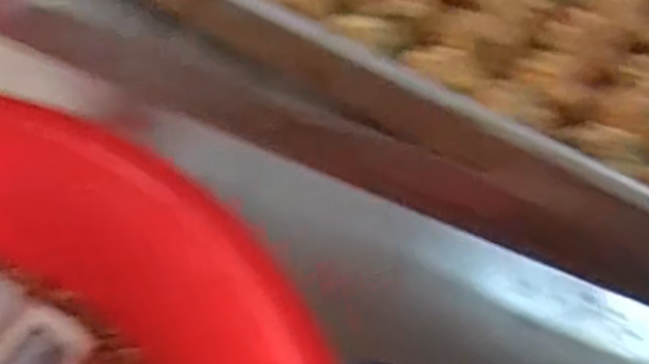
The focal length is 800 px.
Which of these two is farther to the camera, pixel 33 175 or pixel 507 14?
pixel 33 175

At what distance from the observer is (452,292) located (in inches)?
47.92

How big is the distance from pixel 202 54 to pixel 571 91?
191 mm

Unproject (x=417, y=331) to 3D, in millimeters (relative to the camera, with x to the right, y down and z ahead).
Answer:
(142, 231, 1243)

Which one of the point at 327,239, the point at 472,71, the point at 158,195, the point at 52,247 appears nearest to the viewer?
the point at 472,71

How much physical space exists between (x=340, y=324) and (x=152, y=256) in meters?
0.731

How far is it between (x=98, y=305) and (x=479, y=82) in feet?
1.242

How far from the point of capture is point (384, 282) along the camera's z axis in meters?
1.252

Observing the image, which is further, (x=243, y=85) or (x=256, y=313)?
(x=256, y=313)

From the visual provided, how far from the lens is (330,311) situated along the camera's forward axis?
1266 mm

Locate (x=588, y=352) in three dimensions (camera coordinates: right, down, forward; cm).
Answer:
(36.5, 23.7, 113.2)

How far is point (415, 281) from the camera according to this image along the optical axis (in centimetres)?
123.9

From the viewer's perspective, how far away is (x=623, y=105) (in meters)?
0.395

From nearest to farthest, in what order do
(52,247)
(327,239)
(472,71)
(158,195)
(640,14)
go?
(472,71), (640,14), (158,195), (52,247), (327,239)

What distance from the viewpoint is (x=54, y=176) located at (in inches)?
23.09

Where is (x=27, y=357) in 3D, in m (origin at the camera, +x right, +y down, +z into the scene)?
(-0.206, 0.122, 0.545)

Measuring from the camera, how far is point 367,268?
1259 millimetres

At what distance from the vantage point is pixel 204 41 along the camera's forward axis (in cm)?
42.9

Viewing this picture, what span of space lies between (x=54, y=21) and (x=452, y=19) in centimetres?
22.7

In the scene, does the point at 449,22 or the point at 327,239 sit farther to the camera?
the point at 327,239

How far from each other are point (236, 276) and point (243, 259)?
1.2cm

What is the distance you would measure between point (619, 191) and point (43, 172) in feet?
1.349

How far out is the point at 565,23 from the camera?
43.1 cm
